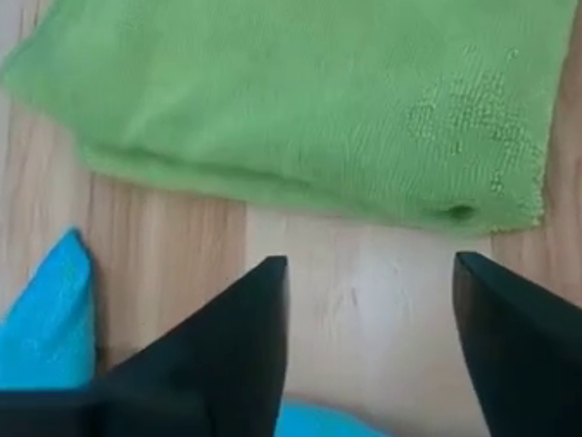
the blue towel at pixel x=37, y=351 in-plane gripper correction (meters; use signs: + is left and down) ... (+0.12, +0.08)
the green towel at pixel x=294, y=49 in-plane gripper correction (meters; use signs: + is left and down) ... (+0.02, -0.03)
